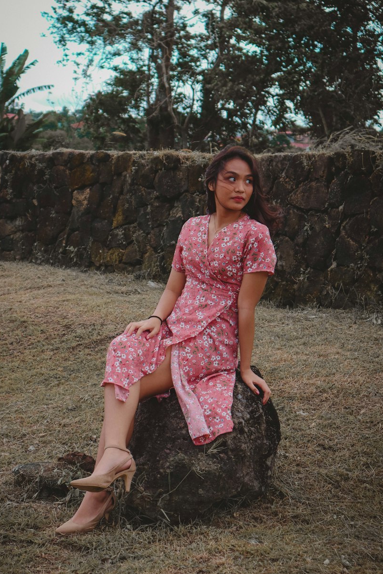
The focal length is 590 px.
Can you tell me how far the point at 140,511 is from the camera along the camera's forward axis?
2.44 m

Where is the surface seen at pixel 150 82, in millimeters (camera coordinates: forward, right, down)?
(11952, -827, -4133)

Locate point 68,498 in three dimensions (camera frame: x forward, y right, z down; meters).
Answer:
(2.60, -0.54, 0.93)

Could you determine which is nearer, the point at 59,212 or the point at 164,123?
the point at 59,212

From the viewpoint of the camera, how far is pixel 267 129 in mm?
11725

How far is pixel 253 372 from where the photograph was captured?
2821 millimetres

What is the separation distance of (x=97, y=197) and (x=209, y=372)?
5.13 meters

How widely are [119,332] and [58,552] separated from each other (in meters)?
2.80

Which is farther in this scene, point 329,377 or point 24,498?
point 329,377

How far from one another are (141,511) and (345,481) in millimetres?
1015

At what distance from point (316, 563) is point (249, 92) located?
9.84 meters

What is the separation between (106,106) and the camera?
12616mm

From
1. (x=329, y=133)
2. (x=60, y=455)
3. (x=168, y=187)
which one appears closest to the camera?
(x=60, y=455)

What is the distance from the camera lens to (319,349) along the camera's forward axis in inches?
178

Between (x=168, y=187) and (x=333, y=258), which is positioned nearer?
(x=333, y=258)

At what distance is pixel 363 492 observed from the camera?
271 cm

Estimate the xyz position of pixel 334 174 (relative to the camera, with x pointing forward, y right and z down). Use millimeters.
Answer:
(5642, 1352, -1069)

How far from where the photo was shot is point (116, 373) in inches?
92.9

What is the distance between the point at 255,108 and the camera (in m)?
11.2

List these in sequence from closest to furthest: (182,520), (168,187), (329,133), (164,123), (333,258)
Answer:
(182,520) < (333,258) < (168,187) < (329,133) < (164,123)

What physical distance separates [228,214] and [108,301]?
314 centimetres

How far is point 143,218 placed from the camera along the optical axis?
690cm

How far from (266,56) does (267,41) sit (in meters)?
0.27
